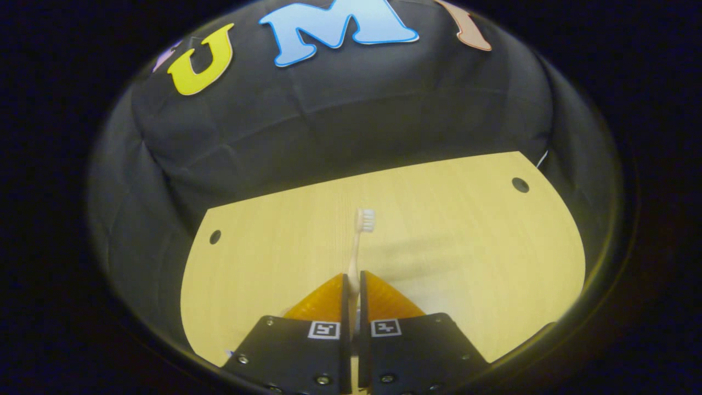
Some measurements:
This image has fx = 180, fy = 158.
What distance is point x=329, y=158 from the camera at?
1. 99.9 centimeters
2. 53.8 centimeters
2

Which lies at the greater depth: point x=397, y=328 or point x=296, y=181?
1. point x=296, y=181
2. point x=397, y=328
1

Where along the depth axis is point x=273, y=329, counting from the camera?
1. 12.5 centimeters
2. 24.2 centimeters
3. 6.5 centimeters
3

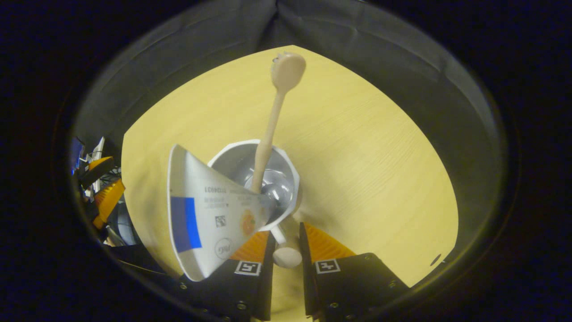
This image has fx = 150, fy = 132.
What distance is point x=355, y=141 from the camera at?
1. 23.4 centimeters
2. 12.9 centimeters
1

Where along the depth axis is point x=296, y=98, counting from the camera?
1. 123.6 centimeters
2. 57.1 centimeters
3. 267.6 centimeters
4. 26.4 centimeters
4

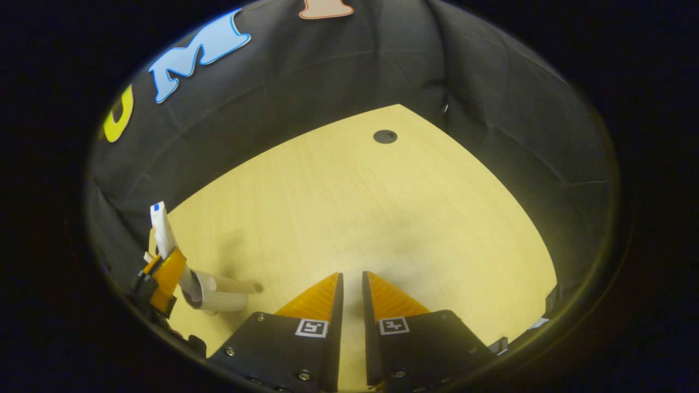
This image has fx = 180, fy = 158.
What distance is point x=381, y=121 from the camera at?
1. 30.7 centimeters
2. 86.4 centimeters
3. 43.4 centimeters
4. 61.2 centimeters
3

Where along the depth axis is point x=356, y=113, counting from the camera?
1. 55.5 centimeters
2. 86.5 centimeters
1

